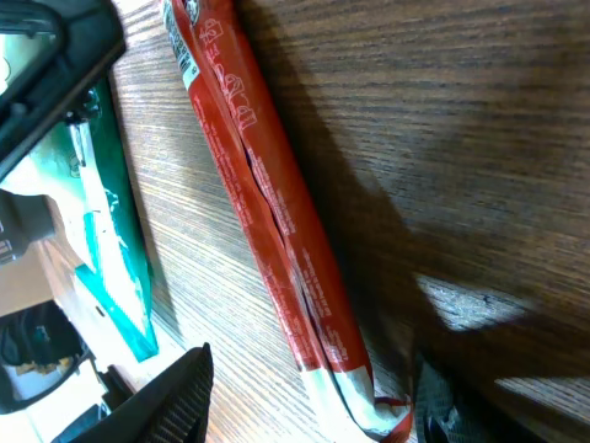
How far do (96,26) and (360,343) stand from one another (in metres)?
0.10

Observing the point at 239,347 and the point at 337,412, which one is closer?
the point at 337,412

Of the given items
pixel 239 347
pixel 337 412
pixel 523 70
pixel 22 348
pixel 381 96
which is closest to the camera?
pixel 523 70

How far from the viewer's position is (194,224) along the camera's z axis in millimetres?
167

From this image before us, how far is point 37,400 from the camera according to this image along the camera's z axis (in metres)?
1.54

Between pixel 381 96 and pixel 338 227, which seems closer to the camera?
pixel 381 96

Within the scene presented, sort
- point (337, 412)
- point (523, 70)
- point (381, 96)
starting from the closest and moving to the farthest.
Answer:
1. point (523, 70)
2. point (381, 96)
3. point (337, 412)

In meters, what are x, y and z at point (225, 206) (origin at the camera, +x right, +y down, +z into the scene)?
(-0.024, -0.005, 0.142)

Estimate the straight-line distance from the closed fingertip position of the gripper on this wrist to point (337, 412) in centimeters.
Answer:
1.6

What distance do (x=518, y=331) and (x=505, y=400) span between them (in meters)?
0.02

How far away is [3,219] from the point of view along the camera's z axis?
44.5 centimetres

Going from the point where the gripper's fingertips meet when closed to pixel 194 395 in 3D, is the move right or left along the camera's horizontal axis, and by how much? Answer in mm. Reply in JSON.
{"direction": "left", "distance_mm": 25}

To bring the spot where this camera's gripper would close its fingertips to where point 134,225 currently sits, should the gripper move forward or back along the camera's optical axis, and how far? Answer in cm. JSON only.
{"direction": "forward", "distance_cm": 12.2}

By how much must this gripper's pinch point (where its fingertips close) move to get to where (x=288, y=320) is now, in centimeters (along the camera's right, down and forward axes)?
(-0.6, -0.9, 0.8)

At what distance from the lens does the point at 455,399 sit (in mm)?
67

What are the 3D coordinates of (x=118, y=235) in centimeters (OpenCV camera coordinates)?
(-9.2, 0.7, 21.2)

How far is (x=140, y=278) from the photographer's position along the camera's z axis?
0.22 meters

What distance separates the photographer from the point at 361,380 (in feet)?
0.30

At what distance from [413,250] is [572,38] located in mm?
47

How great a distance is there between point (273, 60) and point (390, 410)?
0.09 metres

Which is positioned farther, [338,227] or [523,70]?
[338,227]

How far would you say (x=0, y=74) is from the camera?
0.17m

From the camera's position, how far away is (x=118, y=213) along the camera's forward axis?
0.687 ft

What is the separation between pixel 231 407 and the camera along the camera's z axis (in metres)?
0.21

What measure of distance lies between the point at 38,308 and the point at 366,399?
5.193ft

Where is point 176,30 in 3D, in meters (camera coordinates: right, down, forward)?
(-0.031, -0.051, 0.107)

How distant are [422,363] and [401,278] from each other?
1.9 centimetres
